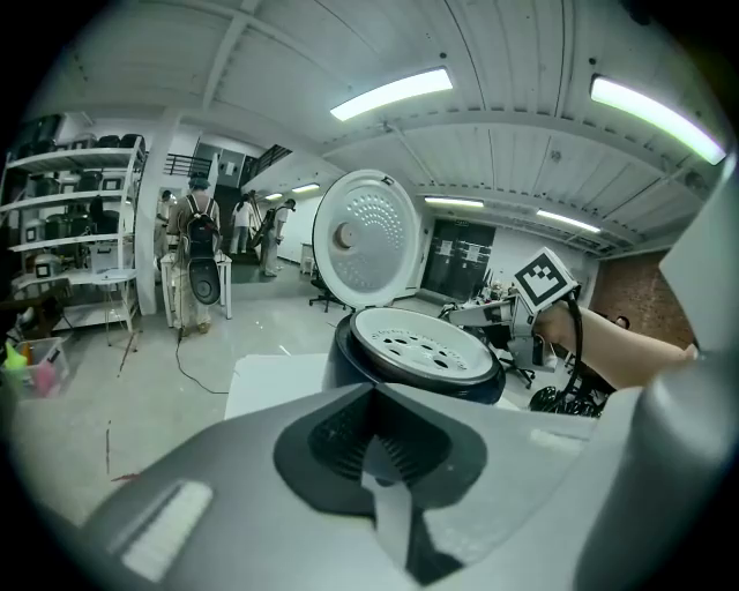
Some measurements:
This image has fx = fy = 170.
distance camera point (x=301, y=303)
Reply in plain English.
Seen from the camera, point (x=301, y=303) lies at a depth of 2.91 metres.
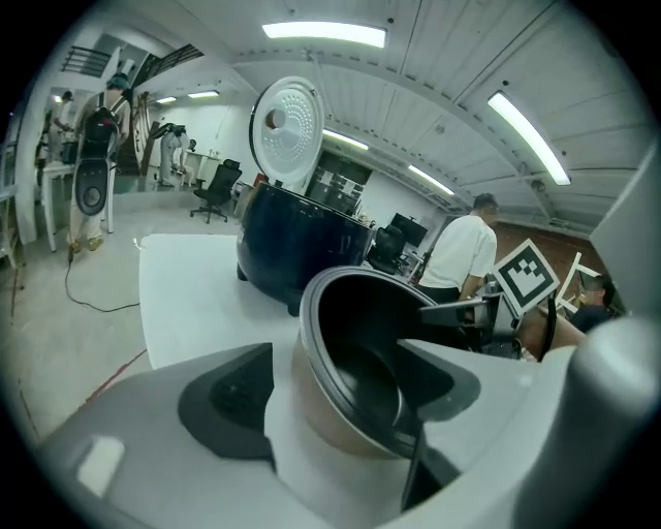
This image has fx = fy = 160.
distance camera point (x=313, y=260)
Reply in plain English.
Seen from the camera, point (x=313, y=260) lies at a depth of 0.24 metres.
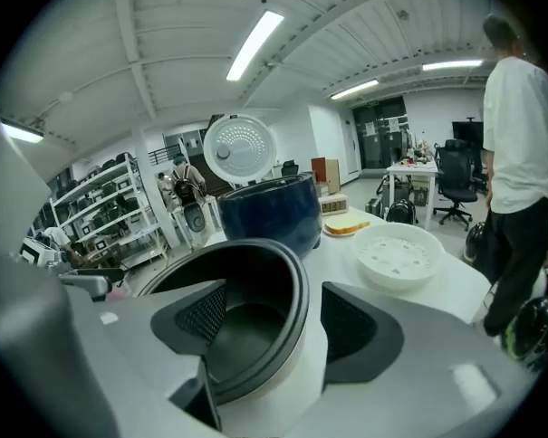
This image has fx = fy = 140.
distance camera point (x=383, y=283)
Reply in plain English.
Seen from the camera, point (x=383, y=283) lies at a depth of 0.20 metres.
